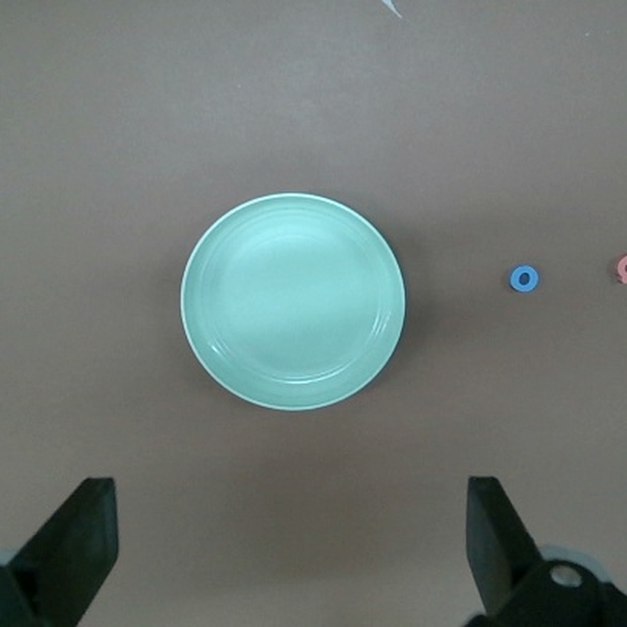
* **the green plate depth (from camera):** 54.3 cm
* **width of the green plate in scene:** 19.7 cm
